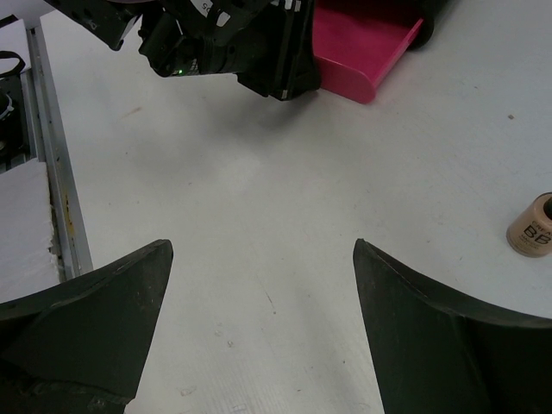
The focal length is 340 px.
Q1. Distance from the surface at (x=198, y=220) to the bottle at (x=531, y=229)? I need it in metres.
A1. 0.308

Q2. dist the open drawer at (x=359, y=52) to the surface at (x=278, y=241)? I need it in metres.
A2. 0.283

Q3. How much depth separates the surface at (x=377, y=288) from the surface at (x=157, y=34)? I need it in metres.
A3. 0.141

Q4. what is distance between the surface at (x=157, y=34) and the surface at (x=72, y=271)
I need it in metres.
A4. 0.271

